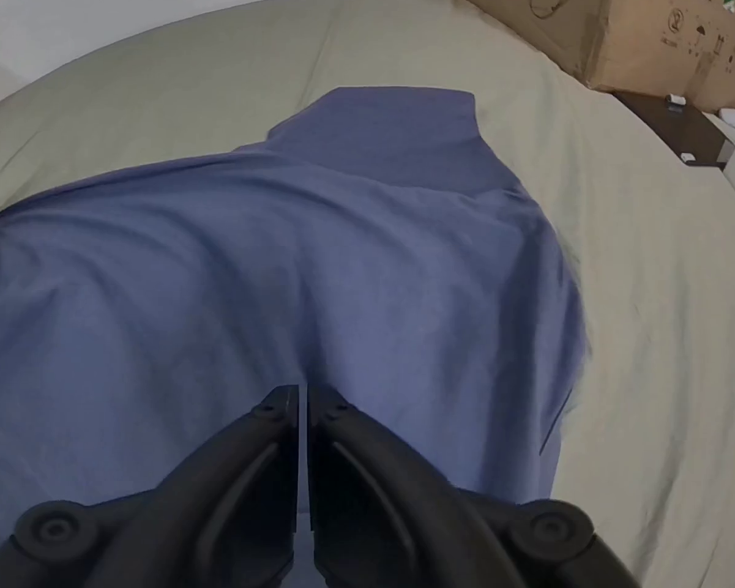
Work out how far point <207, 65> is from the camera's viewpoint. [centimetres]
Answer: ~38.6 cm
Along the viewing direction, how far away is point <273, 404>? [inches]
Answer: ~3.9 in
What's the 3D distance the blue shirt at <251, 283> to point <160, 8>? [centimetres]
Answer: ~90.0 cm
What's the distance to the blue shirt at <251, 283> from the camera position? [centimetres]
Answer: ~19.6 cm
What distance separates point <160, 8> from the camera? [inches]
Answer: ~21.7 in
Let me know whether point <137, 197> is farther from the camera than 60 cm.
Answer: no
